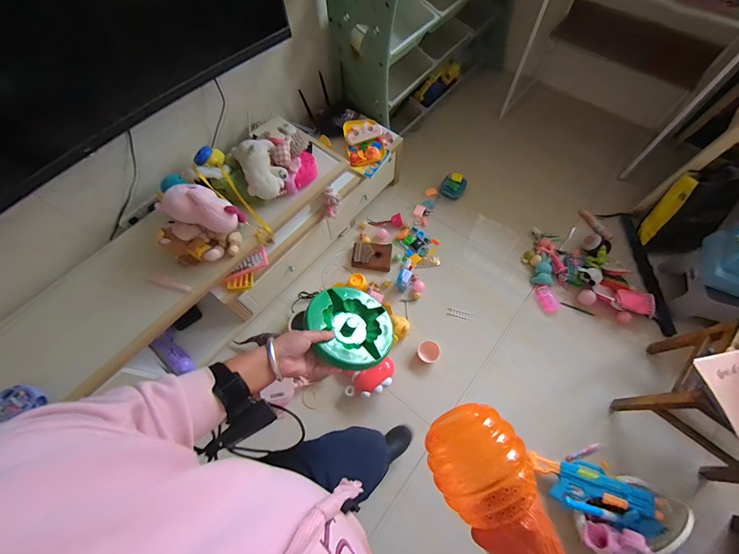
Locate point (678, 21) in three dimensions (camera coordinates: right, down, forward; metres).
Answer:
(1.449, -1.198, 1.523)

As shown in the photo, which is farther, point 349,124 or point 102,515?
point 349,124

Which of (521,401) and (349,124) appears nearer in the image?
(521,401)

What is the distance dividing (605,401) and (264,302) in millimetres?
1411

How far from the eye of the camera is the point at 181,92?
1032 mm

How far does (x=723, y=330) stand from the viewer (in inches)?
42.45

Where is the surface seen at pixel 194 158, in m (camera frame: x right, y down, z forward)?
(-0.632, -0.428, 1.171)

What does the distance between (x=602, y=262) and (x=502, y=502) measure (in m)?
1.454

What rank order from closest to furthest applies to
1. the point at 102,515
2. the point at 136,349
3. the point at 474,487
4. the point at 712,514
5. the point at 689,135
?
the point at 102,515 < the point at 474,487 < the point at 136,349 < the point at 712,514 < the point at 689,135

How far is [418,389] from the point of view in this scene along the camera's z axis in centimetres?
133.1

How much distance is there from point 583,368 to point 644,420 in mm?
395

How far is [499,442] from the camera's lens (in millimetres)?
363

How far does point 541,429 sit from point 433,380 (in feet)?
1.429

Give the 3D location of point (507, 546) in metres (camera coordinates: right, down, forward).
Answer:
(0.148, 0.291, 0.349)

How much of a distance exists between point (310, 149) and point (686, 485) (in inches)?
74.46

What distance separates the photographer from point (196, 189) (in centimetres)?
97.4

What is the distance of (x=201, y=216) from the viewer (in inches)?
38.30

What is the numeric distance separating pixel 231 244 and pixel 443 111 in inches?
62.81

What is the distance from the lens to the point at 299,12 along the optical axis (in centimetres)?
133.0

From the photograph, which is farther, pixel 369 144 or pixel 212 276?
pixel 369 144

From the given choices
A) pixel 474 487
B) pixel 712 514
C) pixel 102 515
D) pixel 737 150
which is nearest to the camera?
pixel 102 515

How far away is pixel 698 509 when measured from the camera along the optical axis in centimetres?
115.7

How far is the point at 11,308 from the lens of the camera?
3.496 ft
